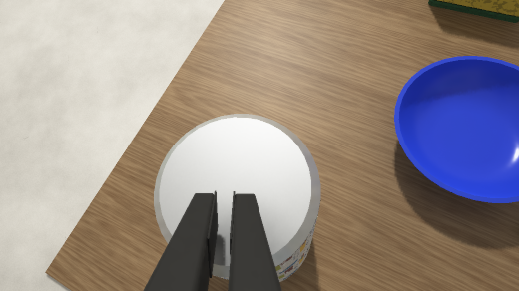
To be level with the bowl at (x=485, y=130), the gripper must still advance 12.3cm.
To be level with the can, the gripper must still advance 2.1cm.
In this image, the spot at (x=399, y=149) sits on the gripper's right.
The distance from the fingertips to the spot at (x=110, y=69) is 24.3cm.
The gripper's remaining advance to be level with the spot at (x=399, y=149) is 12.1cm.
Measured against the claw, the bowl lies right.
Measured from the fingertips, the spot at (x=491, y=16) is 28.6cm away.
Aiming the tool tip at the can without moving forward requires 0.7cm to the right and 0.6cm up.
